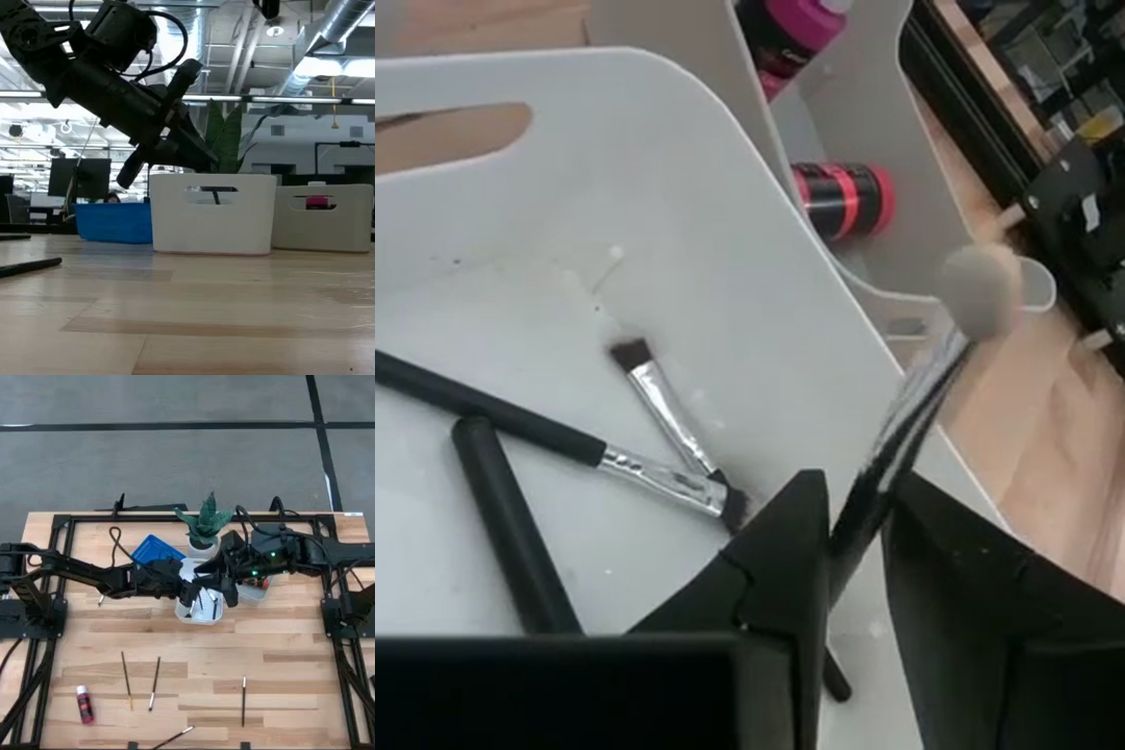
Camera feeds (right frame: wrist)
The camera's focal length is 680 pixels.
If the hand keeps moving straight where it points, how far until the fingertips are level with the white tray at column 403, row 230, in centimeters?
6.7 centimeters
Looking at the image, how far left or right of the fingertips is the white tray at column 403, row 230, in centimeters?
10.6 centimeters to the left
